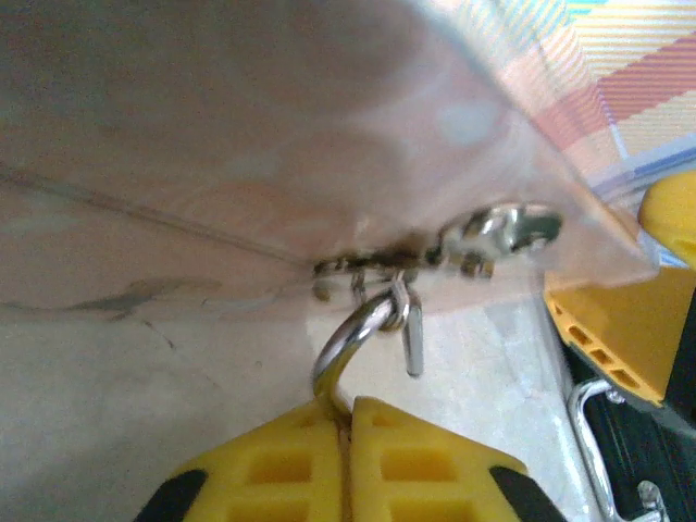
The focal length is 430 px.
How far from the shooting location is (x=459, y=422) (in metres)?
0.183

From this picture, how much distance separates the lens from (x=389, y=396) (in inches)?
5.95

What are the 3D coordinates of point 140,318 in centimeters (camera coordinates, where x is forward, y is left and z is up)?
(9.2, 4.3, -1.2)

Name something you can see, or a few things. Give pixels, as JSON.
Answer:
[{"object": "clasp", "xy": [494, 232]}]

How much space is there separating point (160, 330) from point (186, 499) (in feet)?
0.152

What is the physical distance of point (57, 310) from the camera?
80 mm

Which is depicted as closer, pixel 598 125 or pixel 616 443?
pixel 616 443

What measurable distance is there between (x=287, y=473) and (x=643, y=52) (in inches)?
19.19

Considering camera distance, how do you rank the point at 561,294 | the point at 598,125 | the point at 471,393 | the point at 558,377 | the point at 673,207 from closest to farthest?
the point at 673,207 → the point at 561,294 → the point at 471,393 → the point at 558,377 → the point at 598,125

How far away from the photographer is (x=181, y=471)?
0.207 ft

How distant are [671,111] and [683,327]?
1.393 feet

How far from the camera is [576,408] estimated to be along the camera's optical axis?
30.1 centimetres

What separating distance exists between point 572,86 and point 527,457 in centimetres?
36.5

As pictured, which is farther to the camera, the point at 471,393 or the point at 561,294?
the point at 471,393

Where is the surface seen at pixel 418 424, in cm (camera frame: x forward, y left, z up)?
(7.7, -1.4, -2.9)

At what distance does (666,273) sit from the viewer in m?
0.175

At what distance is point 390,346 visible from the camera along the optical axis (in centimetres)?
16.1

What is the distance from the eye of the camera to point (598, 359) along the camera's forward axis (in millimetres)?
180
